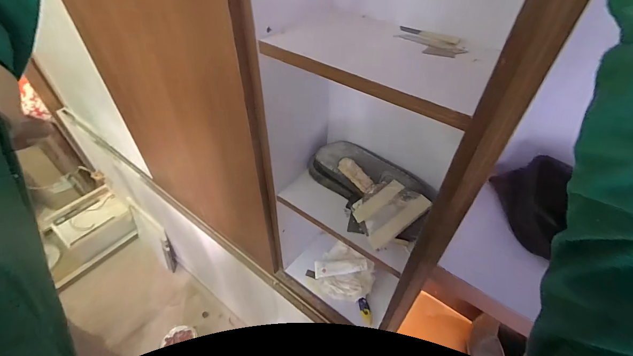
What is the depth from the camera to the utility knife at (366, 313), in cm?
87.8
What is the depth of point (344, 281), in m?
0.921
